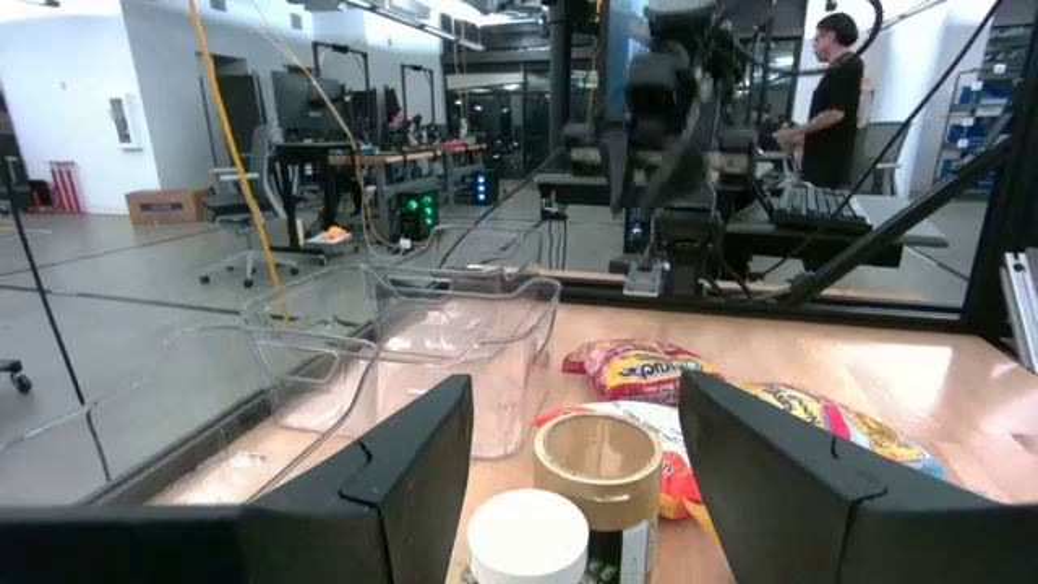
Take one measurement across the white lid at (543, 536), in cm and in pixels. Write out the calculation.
Real size ~ 4.3 cm
Edges: (467, 536), (587, 536)
Size in pixels = 587 - 467 = 120 px
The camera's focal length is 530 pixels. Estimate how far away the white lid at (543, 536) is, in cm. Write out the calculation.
Distance from the camera = focal length * real size / size in pixels = 530 * 4.3 / 120 = 19.0 cm
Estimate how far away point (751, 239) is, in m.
0.994
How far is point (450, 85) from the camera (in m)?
4.966
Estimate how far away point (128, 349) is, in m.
2.752
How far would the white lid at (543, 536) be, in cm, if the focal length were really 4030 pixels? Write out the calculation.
Distance from the camera = focal length * real size / size in pixels = 4030 * 4.3 / 120 = 144.4 cm
